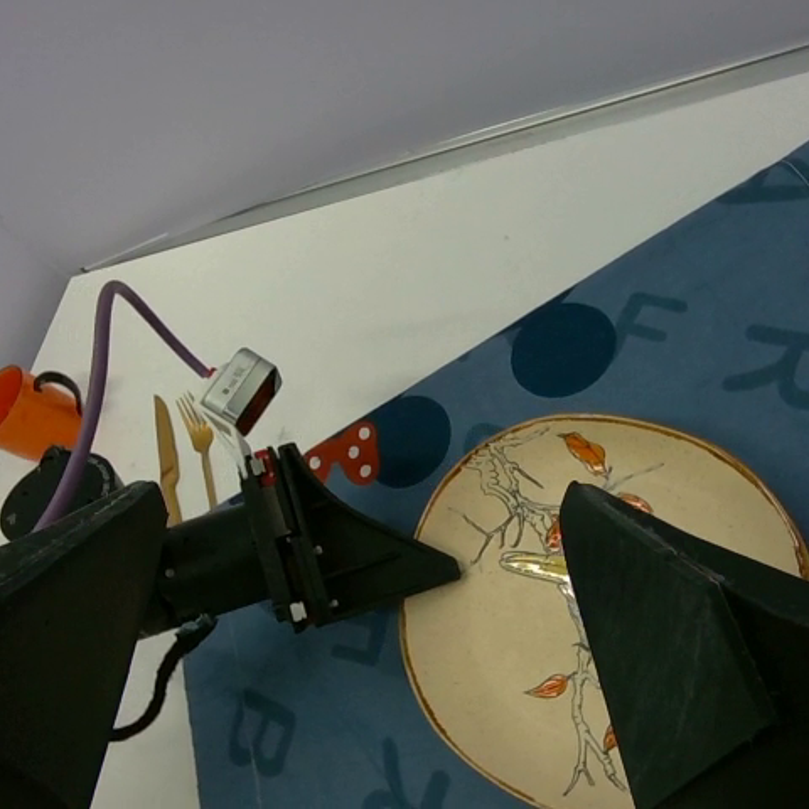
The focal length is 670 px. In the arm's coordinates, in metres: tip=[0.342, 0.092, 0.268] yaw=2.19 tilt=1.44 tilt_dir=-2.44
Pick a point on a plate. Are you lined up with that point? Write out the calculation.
Plate: at (496, 656)
Spot straight below the gripper: (632, 674)
Error right in the image ≈ -0.063 m
Error up in the image ≈ 0.012 m
Image right, in the arm's axes = (cos(yaw), sin(yaw)) = (cos(2.19), sin(2.19)) = (-0.580, 0.814)
Image up, in the arm's axes = (-sin(yaw), cos(yaw)) = (-0.814, -0.580)
Move = error right × image right + error up × image up = -0.063 × (-0.580, 0.814) + 0.012 × (-0.814, -0.580) = (0.027, -0.058) m
New position = tip + move = (0.342, 0.092) + (0.027, -0.058) = (0.369, 0.034) m
Length of the move = √(0.027² + (-0.058)²) = 0.064 m
Lined up (within 0.02 m)? 0.064 ≥ 0.02, so no
